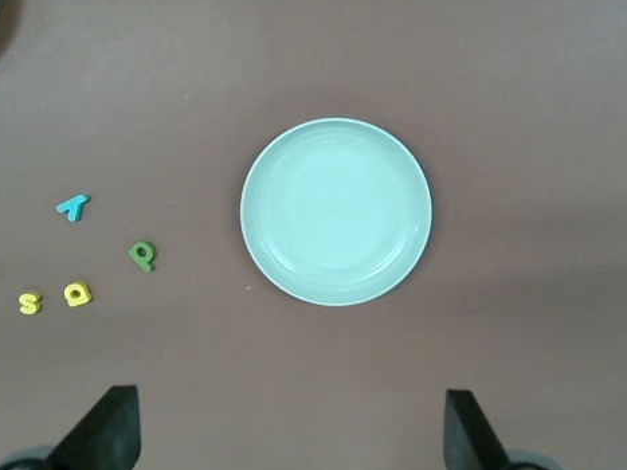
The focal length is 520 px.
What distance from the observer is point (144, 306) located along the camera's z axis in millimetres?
600

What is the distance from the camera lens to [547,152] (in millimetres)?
534

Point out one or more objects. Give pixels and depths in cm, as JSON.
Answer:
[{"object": "green plate", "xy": [334, 211], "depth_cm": 55.8}]

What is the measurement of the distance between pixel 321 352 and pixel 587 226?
324mm

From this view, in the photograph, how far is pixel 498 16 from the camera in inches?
19.90

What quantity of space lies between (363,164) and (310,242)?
4.00 inches

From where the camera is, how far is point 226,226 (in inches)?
22.55

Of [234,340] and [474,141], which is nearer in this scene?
[474,141]

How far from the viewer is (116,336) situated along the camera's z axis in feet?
2.004

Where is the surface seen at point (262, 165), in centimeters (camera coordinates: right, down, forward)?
(-5.2, -7.2, 53.6)

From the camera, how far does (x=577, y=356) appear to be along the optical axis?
0.584m

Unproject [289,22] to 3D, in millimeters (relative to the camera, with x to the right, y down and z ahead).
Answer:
(-24, -216, 519)

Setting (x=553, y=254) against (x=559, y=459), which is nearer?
(x=553, y=254)

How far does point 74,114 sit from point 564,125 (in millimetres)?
517

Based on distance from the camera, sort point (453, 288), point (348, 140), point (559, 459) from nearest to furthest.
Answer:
point (348, 140) → point (453, 288) → point (559, 459)

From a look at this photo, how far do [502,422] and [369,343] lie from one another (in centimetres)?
18.5

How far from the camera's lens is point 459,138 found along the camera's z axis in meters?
0.536

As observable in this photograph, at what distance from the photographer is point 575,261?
559 mm
